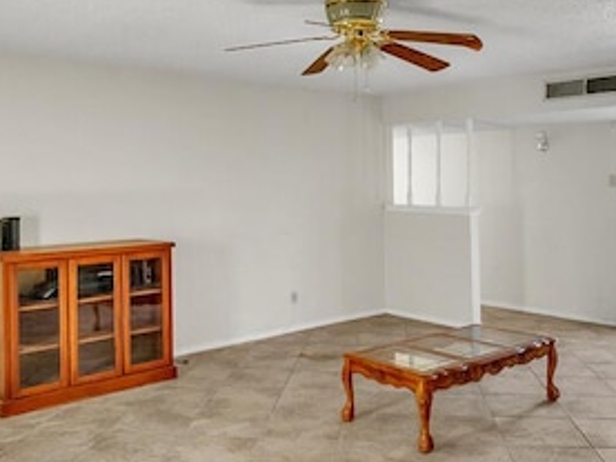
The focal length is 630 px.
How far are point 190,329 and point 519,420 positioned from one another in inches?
112

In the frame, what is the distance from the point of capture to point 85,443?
11.7 feet

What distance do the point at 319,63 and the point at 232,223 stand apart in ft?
8.23

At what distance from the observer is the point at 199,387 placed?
4522mm

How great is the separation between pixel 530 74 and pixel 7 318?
4579 millimetres

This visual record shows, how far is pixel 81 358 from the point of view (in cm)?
428

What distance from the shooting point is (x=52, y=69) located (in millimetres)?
4649

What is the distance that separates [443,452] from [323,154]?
3.68 m

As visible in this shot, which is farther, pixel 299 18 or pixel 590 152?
pixel 590 152

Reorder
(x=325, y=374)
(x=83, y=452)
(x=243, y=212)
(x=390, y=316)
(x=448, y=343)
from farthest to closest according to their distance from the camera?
(x=390, y=316) → (x=243, y=212) → (x=325, y=374) → (x=448, y=343) → (x=83, y=452)

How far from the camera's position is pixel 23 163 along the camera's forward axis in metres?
4.51

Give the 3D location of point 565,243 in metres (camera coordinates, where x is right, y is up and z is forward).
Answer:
(2.70, -0.12, 6.65)

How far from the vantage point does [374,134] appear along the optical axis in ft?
22.8

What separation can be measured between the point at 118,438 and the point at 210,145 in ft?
9.02

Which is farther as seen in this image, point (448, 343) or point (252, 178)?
point (252, 178)

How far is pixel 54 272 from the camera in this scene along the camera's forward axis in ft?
13.5

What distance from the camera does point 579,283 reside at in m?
6.58

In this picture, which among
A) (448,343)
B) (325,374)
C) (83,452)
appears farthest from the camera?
(325,374)

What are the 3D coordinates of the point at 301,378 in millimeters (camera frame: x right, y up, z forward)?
(-52, -1095, 4708)

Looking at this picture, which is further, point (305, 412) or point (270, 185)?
point (270, 185)

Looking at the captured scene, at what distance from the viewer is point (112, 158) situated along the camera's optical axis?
497cm

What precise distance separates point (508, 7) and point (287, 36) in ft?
4.44

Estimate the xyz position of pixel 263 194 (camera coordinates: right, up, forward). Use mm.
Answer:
(-423, 350, 5957)
